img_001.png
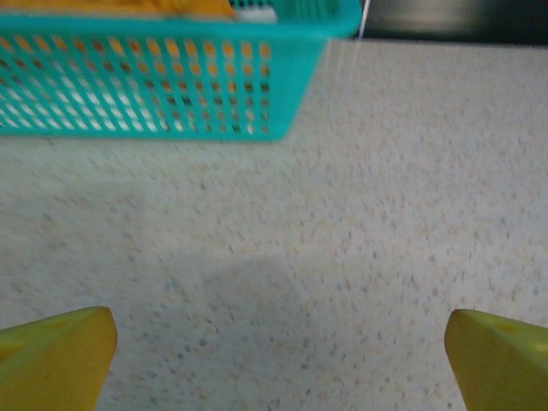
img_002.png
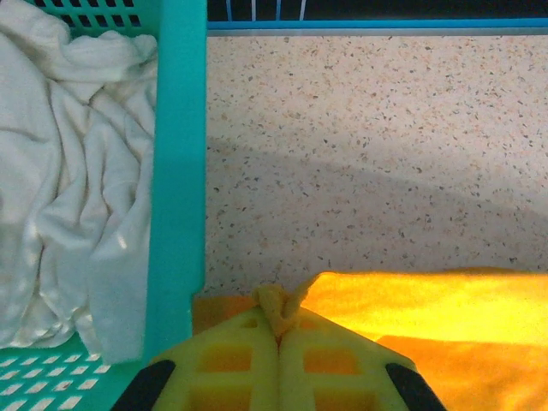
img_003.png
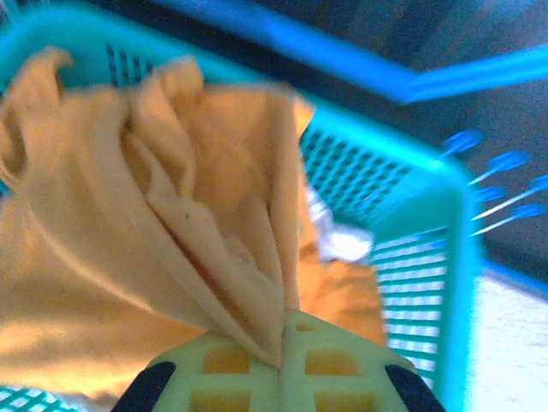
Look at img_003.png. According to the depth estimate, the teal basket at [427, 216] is 0.26 metres from the camera.
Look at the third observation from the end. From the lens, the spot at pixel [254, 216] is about 0.22 metres away.
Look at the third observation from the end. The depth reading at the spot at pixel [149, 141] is 0.27 metres.
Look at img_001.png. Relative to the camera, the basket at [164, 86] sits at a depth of 0.21 metres.
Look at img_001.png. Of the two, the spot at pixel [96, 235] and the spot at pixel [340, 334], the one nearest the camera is the spot at pixel [340, 334].
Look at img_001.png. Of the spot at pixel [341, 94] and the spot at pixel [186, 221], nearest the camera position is the spot at pixel [186, 221].
